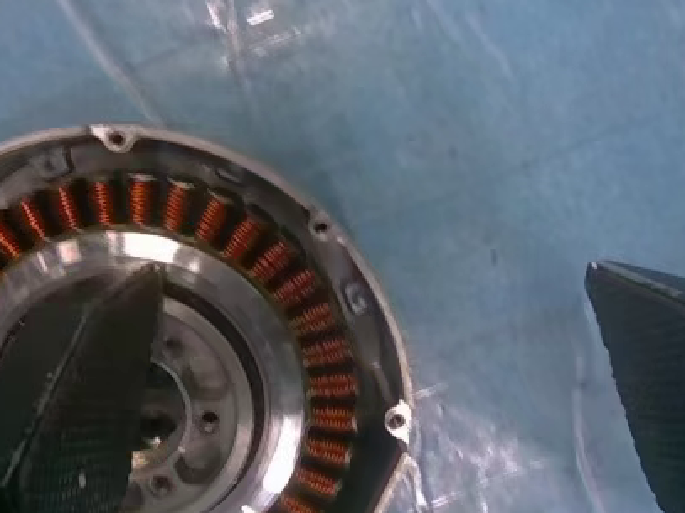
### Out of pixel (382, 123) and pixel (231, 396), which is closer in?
pixel (231, 396)

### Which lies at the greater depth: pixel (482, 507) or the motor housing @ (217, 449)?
pixel (482, 507)

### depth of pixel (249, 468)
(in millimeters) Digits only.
114

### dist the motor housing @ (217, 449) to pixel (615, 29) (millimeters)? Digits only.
108

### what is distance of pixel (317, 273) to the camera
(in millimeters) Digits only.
106

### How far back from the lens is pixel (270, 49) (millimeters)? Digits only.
127

